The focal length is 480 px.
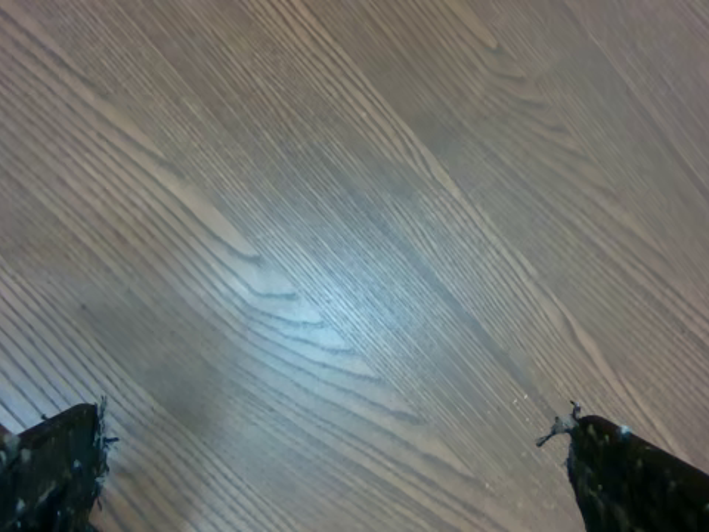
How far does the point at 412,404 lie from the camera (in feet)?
1.253

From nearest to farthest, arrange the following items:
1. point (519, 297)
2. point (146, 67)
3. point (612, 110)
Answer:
point (146, 67) < point (519, 297) < point (612, 110)

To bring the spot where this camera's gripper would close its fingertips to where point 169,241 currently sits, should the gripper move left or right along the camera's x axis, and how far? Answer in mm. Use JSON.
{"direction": "left", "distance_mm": 128}

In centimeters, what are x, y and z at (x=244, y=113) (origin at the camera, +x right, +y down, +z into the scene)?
(-8.2, -11.4, 35.7)

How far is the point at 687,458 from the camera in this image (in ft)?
1.519

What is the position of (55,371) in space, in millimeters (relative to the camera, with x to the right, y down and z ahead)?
(-196, 69, 309)

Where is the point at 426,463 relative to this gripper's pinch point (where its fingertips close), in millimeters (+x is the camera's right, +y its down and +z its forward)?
(60, 123, 287)

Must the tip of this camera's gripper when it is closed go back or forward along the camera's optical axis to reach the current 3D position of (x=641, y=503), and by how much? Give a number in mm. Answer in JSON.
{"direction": "back", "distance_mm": 20}

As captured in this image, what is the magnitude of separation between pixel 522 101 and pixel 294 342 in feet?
0.961

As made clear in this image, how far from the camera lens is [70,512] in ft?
0.272

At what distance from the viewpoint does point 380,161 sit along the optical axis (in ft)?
1.271

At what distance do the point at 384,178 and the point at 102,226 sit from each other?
211mm

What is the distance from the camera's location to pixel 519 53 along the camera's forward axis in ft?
1.429

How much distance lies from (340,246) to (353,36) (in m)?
0.172

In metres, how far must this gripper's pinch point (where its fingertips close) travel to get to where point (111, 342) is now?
0.277

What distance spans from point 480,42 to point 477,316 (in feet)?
0.792

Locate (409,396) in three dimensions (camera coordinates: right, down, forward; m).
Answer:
(0.044, 0.104, 0.382)

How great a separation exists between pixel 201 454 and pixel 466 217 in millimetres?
275

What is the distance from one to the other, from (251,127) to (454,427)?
285mm

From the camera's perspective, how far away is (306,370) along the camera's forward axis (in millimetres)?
358

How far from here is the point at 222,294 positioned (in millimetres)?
344

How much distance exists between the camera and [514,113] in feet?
1.409

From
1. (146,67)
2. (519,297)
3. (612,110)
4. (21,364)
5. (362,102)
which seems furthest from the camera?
(612,110)

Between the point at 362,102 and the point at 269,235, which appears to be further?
the point at 362,102

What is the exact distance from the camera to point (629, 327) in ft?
1.483
